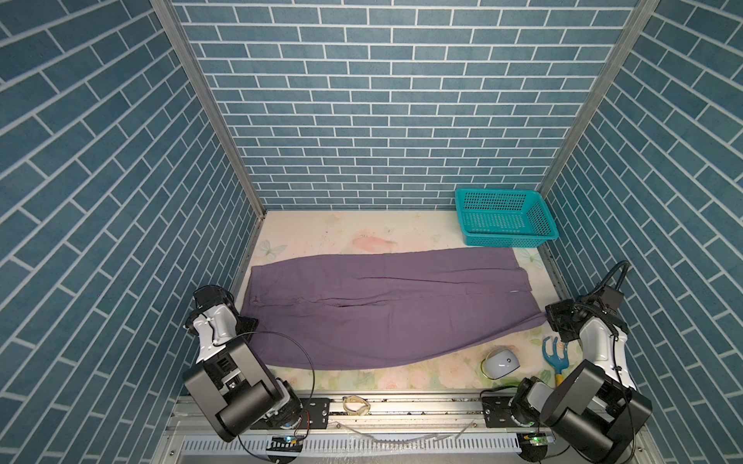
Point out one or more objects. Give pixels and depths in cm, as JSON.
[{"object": "teal plastic mesh basket", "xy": [485, 217], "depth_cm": 121.7}]
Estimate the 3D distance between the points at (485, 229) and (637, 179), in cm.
51.1
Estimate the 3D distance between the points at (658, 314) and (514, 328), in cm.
33.1
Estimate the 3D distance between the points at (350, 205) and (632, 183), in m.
0.958
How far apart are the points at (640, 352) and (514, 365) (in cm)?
32.7
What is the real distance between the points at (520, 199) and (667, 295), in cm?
60.9
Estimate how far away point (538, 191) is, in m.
1.177
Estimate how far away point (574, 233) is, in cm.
100.3
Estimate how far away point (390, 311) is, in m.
0.928
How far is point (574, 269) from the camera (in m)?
1.008
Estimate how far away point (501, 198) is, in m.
1.193
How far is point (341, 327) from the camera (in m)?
0.904
